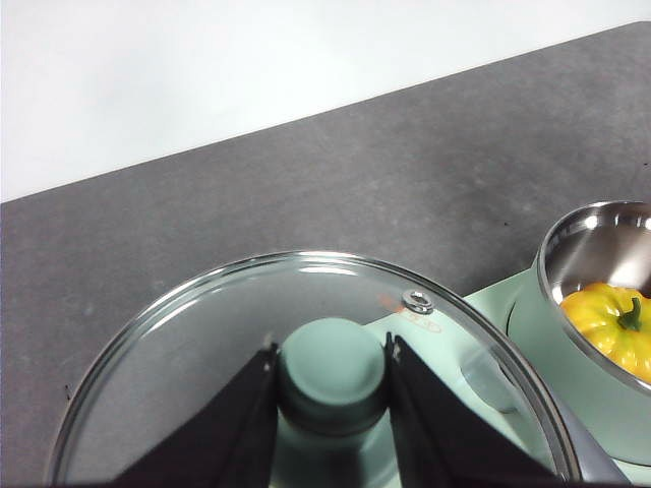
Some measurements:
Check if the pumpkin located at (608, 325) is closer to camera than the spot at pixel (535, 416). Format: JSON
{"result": false}

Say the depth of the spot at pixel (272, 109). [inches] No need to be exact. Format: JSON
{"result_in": 24}

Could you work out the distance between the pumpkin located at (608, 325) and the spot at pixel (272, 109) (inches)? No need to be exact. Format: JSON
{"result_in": 19}

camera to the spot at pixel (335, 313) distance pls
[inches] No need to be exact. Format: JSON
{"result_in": 7}

